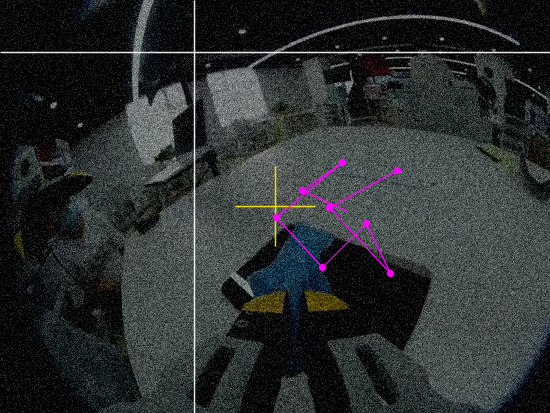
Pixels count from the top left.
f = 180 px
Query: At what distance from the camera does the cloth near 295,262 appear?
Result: 0.12m
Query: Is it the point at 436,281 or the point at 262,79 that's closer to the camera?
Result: the point at 436,281
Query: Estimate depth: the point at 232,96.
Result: 4.16m
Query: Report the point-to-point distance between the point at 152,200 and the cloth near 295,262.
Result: 2.59m
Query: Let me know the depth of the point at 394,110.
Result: 1.87m
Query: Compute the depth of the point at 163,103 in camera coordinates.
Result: 2.99m
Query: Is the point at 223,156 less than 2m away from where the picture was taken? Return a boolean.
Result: false
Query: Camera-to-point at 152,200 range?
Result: 1.96m
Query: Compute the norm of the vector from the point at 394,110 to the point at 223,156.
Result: 3.87m
